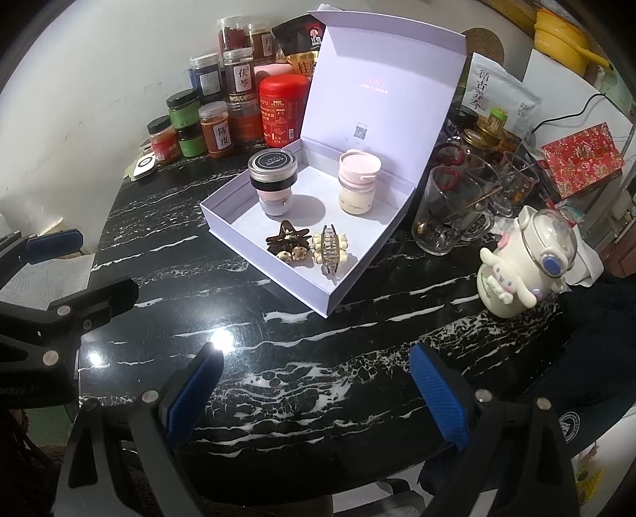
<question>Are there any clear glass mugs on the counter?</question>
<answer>Yes, there are.</answer>
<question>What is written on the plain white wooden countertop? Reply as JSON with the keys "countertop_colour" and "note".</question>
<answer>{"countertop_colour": "black", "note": "The countertop isn't plain white wood; it is glossy black with white marble-like veins, and no writing is visible on its surface."}</answer>
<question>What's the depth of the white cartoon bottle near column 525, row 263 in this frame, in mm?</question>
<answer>About 209 mm</answer>
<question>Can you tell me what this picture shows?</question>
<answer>Robot grippers with blue pads face a glossy black marbled counter holding an open pale box with two cups and two hair clips, surrounded by jars, glass mugs and a white cartoon-decorated container.</answer>
